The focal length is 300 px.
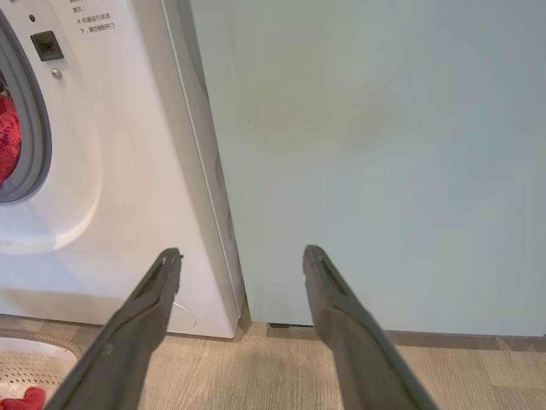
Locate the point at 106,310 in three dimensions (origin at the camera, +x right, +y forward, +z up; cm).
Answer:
(-28.7, 48.3, -18.4)

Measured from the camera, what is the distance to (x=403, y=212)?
1.007ft

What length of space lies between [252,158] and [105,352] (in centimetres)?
22.9

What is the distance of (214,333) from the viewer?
0.49 meters

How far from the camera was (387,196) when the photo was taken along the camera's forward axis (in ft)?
0.97

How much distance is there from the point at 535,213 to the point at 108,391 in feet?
1.23

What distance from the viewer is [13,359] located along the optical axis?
406mm

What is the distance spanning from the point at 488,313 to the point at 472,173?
23.5cm

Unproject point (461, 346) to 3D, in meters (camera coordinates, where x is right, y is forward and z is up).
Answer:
(0.306, 0.514, -0.231)

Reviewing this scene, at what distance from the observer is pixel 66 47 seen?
228 mm

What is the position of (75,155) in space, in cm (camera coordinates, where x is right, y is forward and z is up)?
(-21.3, 29.9, 5.3)

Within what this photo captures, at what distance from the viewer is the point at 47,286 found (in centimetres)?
45.1

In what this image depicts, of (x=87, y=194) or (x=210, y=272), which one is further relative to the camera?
(x=210, y=272)

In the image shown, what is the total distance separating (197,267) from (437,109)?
301mm

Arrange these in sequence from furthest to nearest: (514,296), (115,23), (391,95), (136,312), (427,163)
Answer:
(514,296) → (427,163) → (391,95) → (115,23) → (136,312)

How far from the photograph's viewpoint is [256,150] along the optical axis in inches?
10.60

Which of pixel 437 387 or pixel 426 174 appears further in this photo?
pixel 437 387

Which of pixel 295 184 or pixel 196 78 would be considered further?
pixel 295 184

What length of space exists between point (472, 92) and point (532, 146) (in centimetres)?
7.6

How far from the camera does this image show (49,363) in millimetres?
401

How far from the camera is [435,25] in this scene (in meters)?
0.21

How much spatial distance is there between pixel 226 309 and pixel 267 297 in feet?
0.25

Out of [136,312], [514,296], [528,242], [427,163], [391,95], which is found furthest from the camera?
[514,296]
